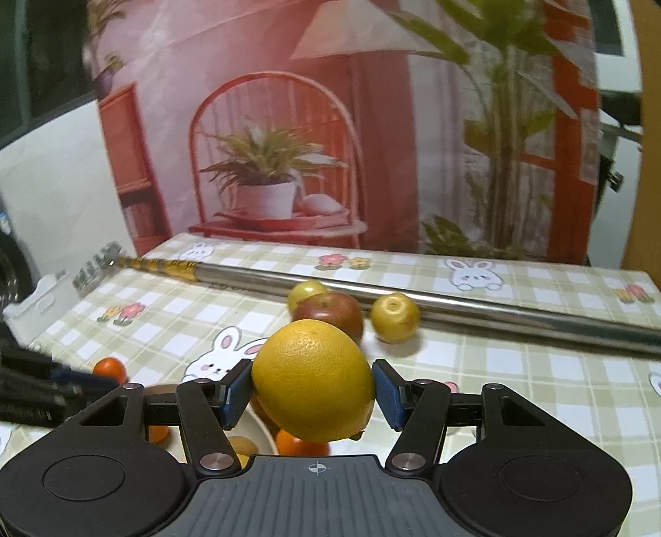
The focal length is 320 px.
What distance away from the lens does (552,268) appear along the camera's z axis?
393mm

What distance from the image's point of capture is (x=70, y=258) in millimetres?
1122

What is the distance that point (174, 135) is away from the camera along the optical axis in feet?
2.275

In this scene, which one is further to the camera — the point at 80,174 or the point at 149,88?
the point at 80,174

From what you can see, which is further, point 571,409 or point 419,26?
point 419,26

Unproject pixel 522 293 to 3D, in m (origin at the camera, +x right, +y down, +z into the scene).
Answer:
(0.236, 0.027, 0.349)

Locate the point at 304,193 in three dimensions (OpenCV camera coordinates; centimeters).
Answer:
(-5.5, -16.2, 69.6)

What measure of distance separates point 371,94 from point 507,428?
61.4 centimetres

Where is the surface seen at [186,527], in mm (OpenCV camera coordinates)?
(-22, 40, 35)

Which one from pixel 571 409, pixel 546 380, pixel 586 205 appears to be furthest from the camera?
pixel 586 205

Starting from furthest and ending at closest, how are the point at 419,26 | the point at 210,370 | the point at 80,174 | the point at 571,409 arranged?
the point at 80,174 > the point at 419,26 > the point at 210,370 > the point at 571,409

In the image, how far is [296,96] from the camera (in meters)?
0.590

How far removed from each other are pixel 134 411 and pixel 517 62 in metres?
0.681

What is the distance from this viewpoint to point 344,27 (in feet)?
1.619

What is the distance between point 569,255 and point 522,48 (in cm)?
42.5

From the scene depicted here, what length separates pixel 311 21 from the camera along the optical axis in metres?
0.500

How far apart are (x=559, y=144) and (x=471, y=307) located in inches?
17.61

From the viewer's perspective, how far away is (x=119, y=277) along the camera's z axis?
50.9 cm

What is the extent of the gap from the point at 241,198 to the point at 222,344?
0.489 meters

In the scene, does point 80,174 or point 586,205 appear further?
point 80,174

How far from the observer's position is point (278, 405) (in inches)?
4.59

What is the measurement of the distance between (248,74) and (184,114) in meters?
0.195

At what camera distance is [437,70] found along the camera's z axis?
49.3 centimetres
